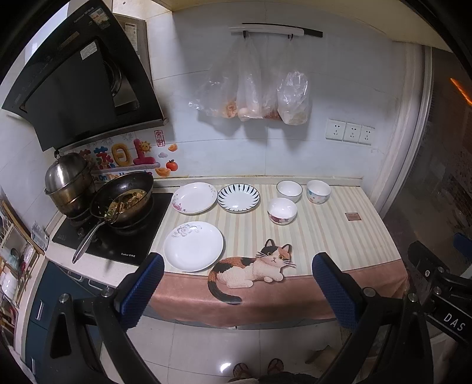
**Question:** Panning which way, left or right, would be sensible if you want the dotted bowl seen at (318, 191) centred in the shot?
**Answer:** right

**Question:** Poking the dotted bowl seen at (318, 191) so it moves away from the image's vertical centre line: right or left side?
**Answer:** left

